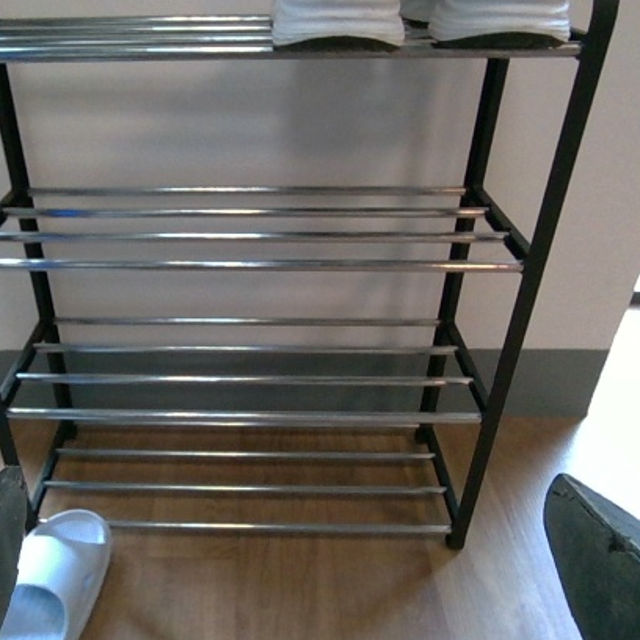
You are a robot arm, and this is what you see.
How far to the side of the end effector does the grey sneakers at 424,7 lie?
123 millimetres to the right or so.
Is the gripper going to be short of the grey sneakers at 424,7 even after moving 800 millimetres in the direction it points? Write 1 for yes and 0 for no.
0
